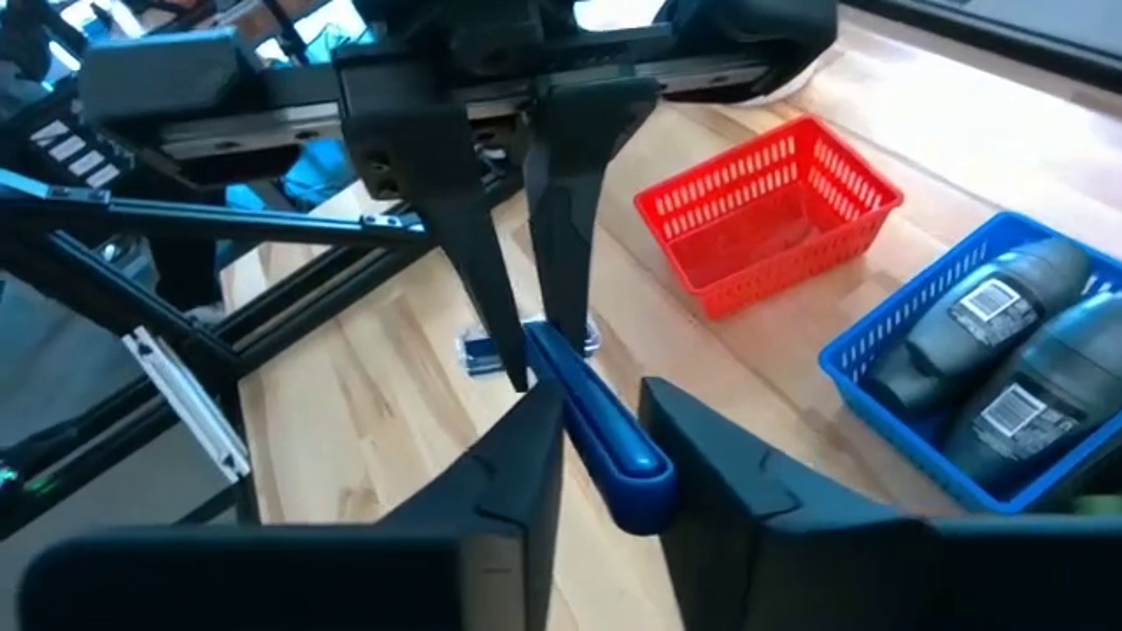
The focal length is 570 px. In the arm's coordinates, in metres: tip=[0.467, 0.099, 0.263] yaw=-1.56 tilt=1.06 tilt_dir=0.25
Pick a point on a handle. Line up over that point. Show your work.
Handle: at (614, 446)
Going straight down, the gripper lands at: (613, 411)
Error right in the picture ≈ 0.005 m
Error up in the picture ≈ -0.015 m
Picture right, in the arm's axes = (cos(yaw), sin(yaw)) = (cos(-1.56), sin(-1.56)) = (0.011, -1.000)
Picture up, in the arm's axes = (-sin(yaw), cos(yaw)) = (1.000, 0.011)
Move = error right × picture right + error up × picture up = 0.005 × (0.011, -1.000) + (-0.015) × (1.000, 0.011) = (-0.015, -0.005) m
New position = tip + move = (0.467, 0.099) + (-0.015, -0.005) = (0.452, 0.094) m
Length of the move = √((-0.015)² + (-0.005)²) = 0.016 m
Lined up to begin with (within 0.02 m)? 0.016 < 0.02, so yes
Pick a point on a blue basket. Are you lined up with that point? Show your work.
Blue basket: at (859, 358)
Going straight down, the gripper lands at: (613, 411)
Error right in the picture ≈ 0.084 m
Error up in the picture ≈ 0.134 m
Picture right, in the arm's axes = (cos(yaw), sin(yaw)) = (cos(-1.56), sin(-1.56)) = (0.011, -1.000)
Picture up, in the arm's axes = (-sin(yaw), cos(yaw)) = (1.000, 0.011)
Move = error right × picture right + error up × picture up = 0.084 × (0.011, -1.000) + 0.134 × (1.000, 0.011) = (0.135, -0.083) m
New position = tip + move = (0.467, 0.099) + (0.135, -0.083) = (0.602, 0.016) m
Length of the move = √(0.135² + (-0.083)²) = 0.158 m
Lined up (within 0.02 m)? 0.158 ≥ 0.02, so no
